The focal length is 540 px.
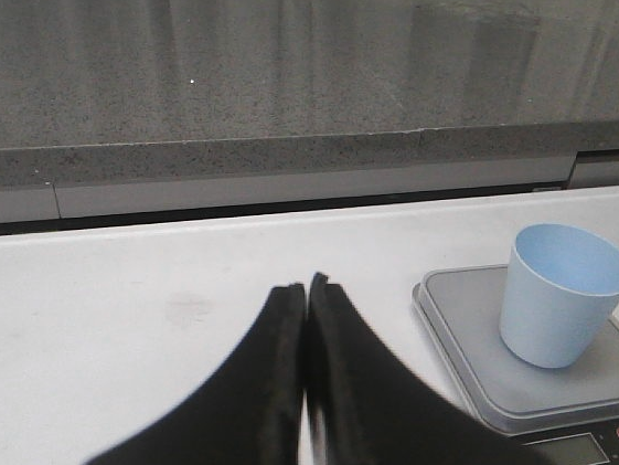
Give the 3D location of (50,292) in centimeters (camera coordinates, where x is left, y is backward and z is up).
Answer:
(22.7, -48.1, -5.2)

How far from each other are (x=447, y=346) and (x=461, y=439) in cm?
37.2

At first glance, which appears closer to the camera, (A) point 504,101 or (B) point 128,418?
(B) point 128,418

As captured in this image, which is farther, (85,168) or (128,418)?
(85,168)

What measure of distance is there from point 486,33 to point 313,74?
0.38 metres

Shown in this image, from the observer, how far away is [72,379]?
1.346 ft

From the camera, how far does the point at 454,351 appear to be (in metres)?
0.41

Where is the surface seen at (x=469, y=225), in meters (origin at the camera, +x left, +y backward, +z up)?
(-0.176, -0.600, 0.008)

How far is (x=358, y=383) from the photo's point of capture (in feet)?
0.26

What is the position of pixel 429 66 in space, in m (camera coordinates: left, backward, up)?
(-0.166, -0.736, 0.228)

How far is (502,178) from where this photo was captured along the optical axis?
2.146 ft

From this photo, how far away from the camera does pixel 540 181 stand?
0.67 m

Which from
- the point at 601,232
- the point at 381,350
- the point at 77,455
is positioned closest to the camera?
the point at 381,350

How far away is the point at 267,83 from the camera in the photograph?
25.68 inches

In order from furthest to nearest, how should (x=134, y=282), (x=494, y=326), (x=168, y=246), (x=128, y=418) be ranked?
(x=168, y=246) → (x=134, y=282) → (x=494, y=326) → (x=128, y=418)

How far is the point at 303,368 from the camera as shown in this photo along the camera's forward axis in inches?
4.17

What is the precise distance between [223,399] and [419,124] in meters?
0.54

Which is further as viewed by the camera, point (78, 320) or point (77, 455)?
point (78, 320)

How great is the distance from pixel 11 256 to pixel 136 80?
0.815ft

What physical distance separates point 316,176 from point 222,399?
1.697 ft

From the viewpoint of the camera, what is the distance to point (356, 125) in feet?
1.86

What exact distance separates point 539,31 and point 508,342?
0.70m

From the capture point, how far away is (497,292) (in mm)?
460
